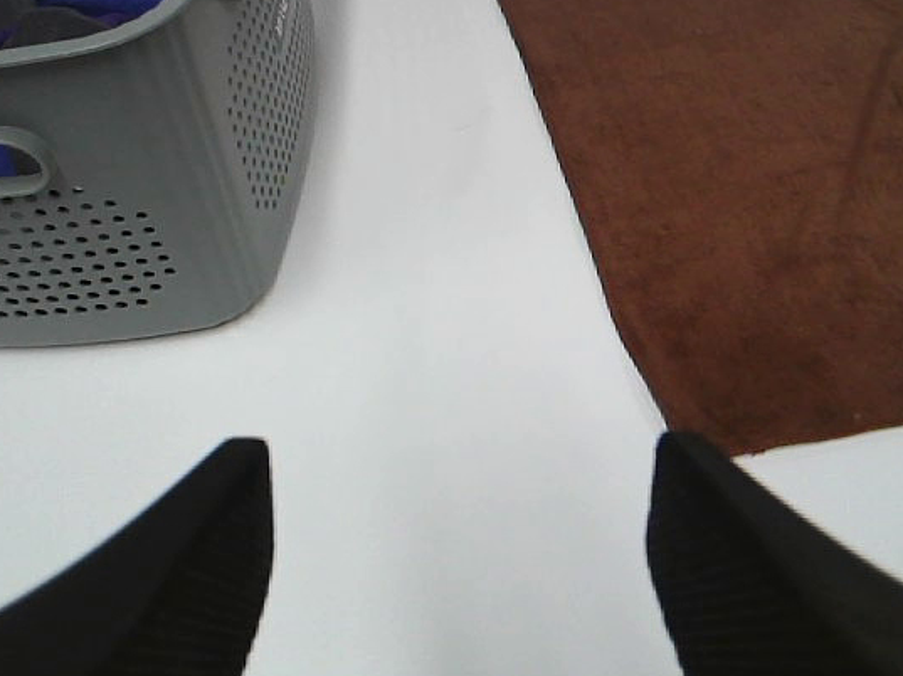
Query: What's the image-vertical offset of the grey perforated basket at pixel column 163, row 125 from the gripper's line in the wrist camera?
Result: 6 mm up
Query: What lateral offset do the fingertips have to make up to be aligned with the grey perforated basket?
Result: 121 mm left
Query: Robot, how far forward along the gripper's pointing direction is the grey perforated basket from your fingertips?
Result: Around 254 mm
